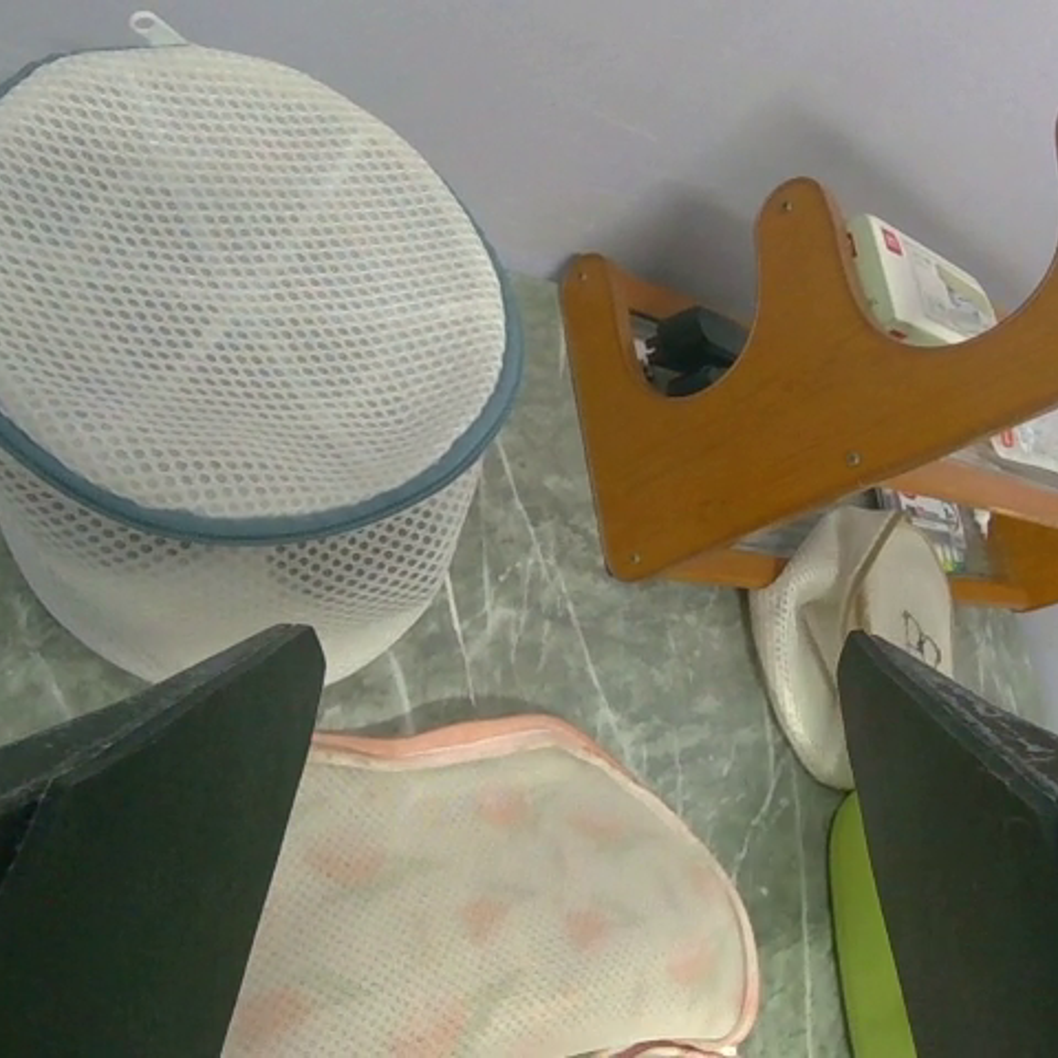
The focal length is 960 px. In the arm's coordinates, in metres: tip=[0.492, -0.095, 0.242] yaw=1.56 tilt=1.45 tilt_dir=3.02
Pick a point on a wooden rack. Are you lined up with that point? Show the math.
Wooden rack: pixel (840, 413)
Where the gripper would land if it went straight down: (116, 858)
Offset right in the image ≈ 0.200 m
Offset up in the image ≈ 0.188 m
Image right, in the arm's axes = (cos(yaw), sin(yaw)) = (cos(1.56), sin(1.56)) = (0.011, 1.000)
Image up, in the arm's axes = (-sin(yaw), cos(yaw)) = (-1.000, 0.011)
Move = offset right × image right + offset up × image up = 0.200 × (0.011, 1.000) + 0.188 × (-1.000, 0.011) = (-0.186, 0.202) m
New position = tip + move = (0.492, -0.095) + (-0.186, 0.202) = (0.306, 0.107) m
Length of the move = √((-0.186)² + 0.202²) = 0.275 m
Lined up (within 0.02 m)? 0.275 ≥ 0.02, so no
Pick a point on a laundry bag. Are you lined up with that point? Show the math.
Laundry bag: pixel (206, 287)
Where the gripper would land if it went straight down: (116, 858)
Offset right in the image ≈ -0.043 m, ignoring height (the point only appears right of the landing spot because of the viewpoint)
Offset up in the image ≈ 0.136 m
Image right, in the arm's axes = (cos(yaw), sin(yaw)) = (cos(1.56), sin(1.56)) = (0.011, 1.000)
Image up, in the arm's axes = (-sin(yaw), cos(yaw)) = (-1.000, 0.011)
Move = offset right × image right + offset up × image up = -0.043 × (0.011, 1.000) + 0.136 × (-1.000, 0.011) = (-0.136, -0.042) m
New position = tip + move = (0.492, -0.095) + (-0.136, -0.042) = (0.356, -0.137) m
Length of the move = √((-0.136)² + (-0.042)²) = 0.142 m
Lined up (within 0.02 m)? 0.142 ≥ 0.02, so no
